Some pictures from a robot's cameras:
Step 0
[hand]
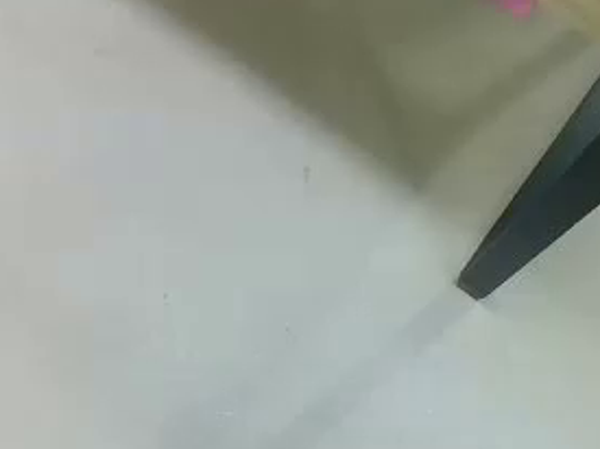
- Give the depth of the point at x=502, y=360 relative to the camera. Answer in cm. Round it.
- 26 centimetres.
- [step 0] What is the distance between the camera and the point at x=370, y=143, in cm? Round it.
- 28 centimetres.
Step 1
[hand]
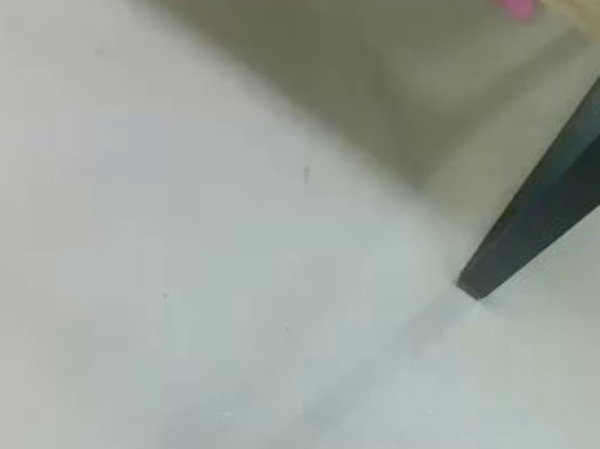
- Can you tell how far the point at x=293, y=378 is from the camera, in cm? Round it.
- 25 centimetres.
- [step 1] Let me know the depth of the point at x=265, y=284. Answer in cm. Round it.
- 26 centimetres.
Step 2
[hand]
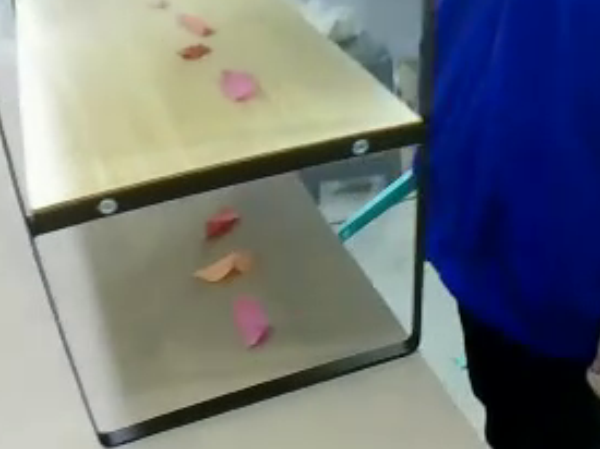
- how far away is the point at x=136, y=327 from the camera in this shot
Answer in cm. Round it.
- 53 centimetres.
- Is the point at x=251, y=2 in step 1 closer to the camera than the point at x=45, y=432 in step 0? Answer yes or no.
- No.
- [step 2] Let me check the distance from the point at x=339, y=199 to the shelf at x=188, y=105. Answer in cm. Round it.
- 190 centimetres.
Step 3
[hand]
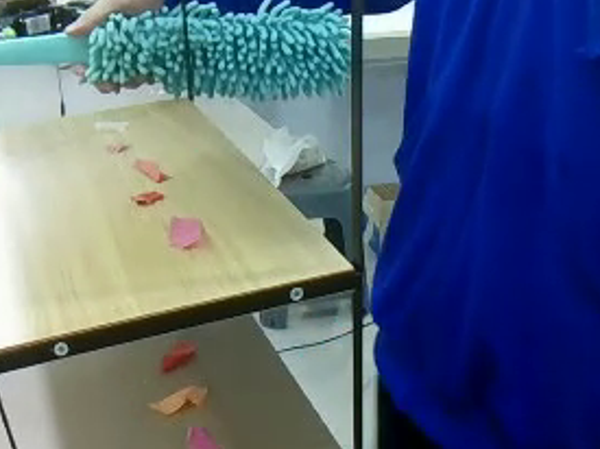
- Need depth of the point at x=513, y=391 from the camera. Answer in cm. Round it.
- 59 centimetres.
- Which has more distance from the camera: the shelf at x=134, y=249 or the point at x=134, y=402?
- The point at x=134, y=402.
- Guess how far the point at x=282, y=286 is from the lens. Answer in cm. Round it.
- 42 centimetres.
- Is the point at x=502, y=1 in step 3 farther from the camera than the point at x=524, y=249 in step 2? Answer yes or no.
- No.
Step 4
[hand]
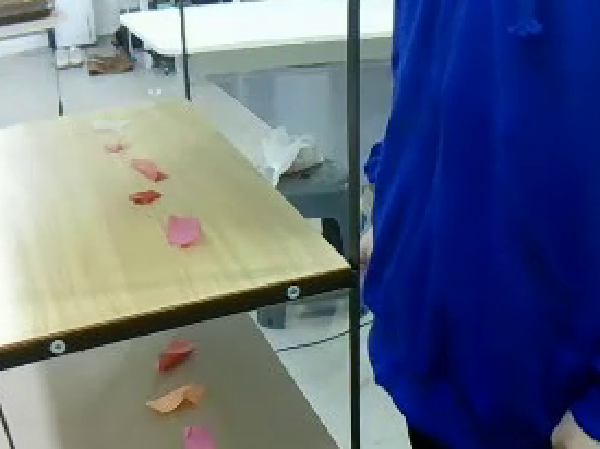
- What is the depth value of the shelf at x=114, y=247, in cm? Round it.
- 47 centimetres.
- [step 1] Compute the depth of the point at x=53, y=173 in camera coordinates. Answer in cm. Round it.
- 27 centimetres.
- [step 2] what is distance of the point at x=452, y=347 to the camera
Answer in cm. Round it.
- 175 centimetres.
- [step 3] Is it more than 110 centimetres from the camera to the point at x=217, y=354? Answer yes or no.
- No.
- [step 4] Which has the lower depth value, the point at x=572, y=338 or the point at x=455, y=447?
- The point at x=572, y=338.
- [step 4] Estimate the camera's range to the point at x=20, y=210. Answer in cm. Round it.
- 53 centimetres.
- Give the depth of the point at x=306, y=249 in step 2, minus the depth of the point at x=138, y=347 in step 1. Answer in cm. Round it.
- 34 centimetres.
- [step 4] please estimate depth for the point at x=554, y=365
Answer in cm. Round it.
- 59 centimetres.
